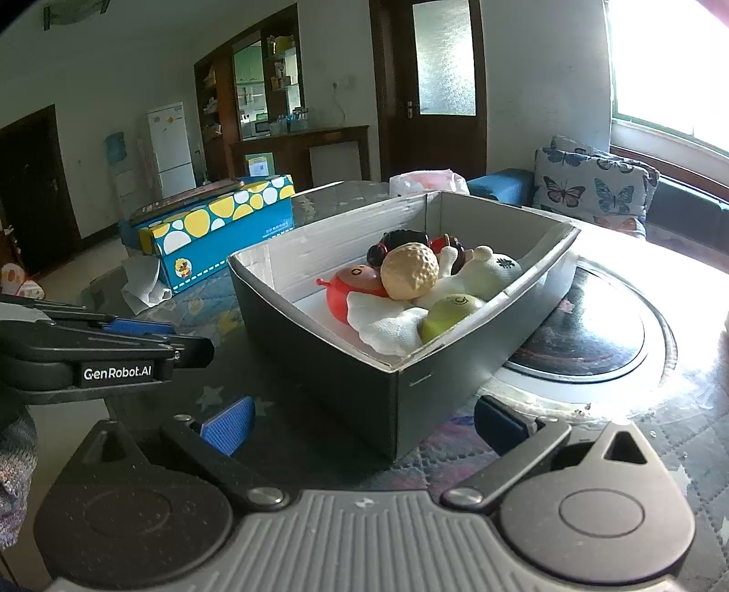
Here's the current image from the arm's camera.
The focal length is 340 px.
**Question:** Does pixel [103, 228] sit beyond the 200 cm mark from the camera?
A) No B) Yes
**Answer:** B

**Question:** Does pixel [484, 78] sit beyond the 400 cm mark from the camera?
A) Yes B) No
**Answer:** B

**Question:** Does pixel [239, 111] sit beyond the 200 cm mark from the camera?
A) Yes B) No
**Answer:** A

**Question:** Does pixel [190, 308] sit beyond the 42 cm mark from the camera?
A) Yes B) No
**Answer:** B

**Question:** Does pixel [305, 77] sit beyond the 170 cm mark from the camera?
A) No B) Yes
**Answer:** B

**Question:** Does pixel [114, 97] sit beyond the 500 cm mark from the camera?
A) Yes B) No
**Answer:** B

